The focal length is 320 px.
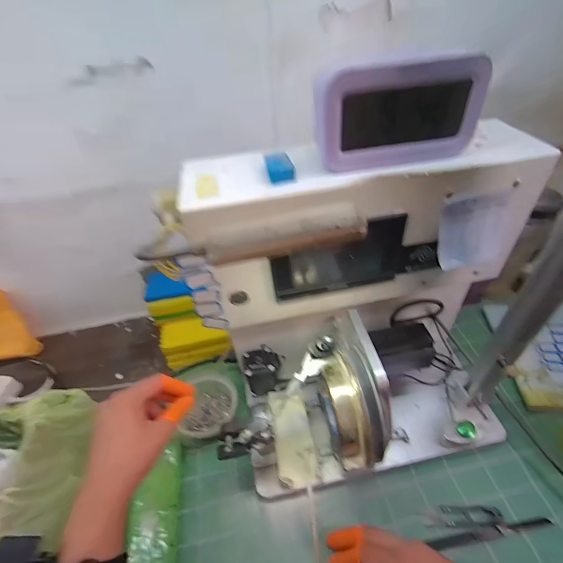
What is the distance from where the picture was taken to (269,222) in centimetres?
19.2

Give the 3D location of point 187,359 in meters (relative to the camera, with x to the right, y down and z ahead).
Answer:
(-0.162, 0.140, 0.559)

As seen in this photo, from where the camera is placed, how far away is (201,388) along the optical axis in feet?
1.668

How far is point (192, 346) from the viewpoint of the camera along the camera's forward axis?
0.558 meters

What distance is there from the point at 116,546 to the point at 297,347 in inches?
11.79

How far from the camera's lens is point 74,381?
0.554 meters

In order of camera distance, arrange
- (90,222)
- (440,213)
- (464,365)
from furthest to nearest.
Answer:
(90,222)
(464,365)
(440,213)

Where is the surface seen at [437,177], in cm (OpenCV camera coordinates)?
(14.1, -9.2, 28.9)

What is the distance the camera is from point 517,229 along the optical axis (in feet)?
1.128

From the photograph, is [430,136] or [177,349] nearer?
[430,136]

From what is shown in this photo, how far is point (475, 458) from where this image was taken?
39.5cm

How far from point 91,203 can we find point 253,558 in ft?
1.820

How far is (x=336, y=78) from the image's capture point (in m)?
0.250

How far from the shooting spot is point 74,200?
20.70 inches

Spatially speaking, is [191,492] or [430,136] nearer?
[430,136]

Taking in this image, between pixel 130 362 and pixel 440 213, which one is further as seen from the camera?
pixel 130 362

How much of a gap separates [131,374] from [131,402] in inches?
10.58

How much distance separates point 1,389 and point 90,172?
0.383 metres

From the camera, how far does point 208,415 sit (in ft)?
1.543

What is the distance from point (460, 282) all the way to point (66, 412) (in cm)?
54.2

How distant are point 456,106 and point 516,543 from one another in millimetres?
467

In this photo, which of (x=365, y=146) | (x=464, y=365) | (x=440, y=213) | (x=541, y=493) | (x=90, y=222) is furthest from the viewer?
(x=90, y=222)

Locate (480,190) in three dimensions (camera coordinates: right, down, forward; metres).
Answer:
(0.193, -0.086, 0.306)
